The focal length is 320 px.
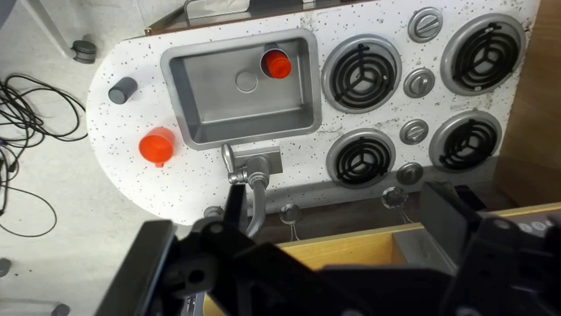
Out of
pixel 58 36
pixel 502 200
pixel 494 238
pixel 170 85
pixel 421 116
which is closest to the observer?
pixel 494 238

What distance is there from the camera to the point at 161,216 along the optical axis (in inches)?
26.25

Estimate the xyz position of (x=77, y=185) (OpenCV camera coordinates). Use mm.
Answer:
(-804, 108, 1276)

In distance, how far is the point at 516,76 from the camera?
1.807 feet

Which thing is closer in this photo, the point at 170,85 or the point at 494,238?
the point at 494,238

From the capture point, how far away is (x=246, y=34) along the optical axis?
0.50 metres

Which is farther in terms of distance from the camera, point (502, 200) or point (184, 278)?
point (502, 200)

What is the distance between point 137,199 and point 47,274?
1275 mm

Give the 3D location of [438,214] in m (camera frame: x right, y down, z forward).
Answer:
(0.071, 0.025, 0.143)

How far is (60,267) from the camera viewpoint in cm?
149.7

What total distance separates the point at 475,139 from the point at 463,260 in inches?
23.80

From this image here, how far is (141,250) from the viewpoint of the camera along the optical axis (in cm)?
10.0

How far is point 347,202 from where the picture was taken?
66.4 cm

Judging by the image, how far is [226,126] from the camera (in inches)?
24.23

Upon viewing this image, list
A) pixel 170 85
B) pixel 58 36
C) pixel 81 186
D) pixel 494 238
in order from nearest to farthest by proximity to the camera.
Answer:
1. pixel 494 238
2. pixel 170 85
3. pixel 58 36
4. pixel 81 186

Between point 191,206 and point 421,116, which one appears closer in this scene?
point 421,116

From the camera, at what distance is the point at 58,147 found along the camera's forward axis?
1.19 meters

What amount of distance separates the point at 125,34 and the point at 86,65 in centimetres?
17.3

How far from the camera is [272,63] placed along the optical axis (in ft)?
1.62

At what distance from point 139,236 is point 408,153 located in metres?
0.59

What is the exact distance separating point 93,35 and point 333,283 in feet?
3.84

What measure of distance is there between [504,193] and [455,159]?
12.4 centimetres

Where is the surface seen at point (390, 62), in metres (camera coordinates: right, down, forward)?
(0.176, -0.153, 0.514)
